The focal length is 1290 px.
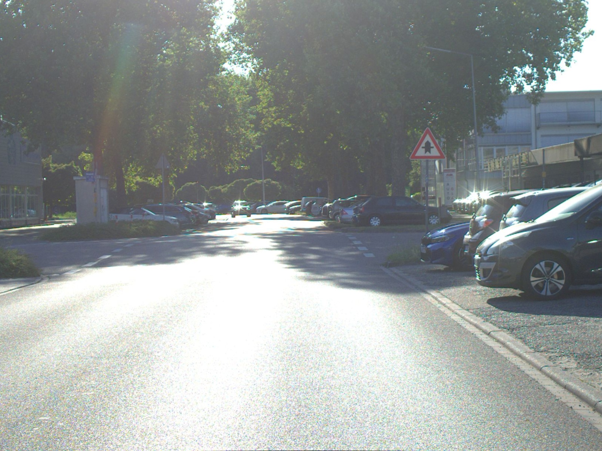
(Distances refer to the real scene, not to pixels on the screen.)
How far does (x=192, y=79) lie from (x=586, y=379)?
59.6m

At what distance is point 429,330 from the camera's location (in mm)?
15261

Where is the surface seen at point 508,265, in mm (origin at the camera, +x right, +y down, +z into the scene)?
(2852, 553, 17674)

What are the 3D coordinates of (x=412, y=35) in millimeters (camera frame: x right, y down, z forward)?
(5333, -9049, 61787)

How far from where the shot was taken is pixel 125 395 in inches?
406

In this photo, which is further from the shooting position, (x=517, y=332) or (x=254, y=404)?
(x=517, y=332)

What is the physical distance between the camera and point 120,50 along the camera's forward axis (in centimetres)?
7091

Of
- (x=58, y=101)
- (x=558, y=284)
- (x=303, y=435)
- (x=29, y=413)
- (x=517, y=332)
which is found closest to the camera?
(x=303, y=435)

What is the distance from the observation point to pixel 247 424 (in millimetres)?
8986

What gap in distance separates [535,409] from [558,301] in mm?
7967

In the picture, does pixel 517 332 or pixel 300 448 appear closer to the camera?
pixel 300 448

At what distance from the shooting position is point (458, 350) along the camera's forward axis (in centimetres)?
1330

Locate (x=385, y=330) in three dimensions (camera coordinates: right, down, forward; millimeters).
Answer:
(998, 1235, 15287)

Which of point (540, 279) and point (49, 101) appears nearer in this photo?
point (540, 279)

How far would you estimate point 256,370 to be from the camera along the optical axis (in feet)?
38.3

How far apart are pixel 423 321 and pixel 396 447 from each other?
8080 millimetres

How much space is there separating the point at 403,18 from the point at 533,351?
4956cm

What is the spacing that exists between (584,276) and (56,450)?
10.9 meters

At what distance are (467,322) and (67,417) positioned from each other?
25.7 ft

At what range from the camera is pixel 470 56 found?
64978mm

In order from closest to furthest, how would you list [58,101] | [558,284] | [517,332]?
[517,332]
[558,284]
[58,101]

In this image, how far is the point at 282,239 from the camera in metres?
41.9

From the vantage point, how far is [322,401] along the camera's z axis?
10.1 m
